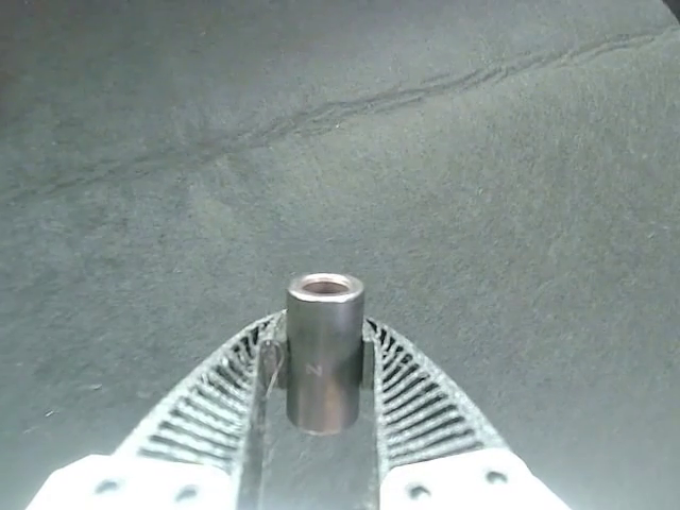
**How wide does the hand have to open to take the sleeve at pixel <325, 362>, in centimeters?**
Looks like 2.0 cm.

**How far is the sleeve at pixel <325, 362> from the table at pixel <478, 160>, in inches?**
It comes to 8.8 in.

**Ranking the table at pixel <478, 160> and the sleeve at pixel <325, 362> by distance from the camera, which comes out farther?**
My answer is the table.

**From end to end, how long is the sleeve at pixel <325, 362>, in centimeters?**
That's around 4.1 cm.

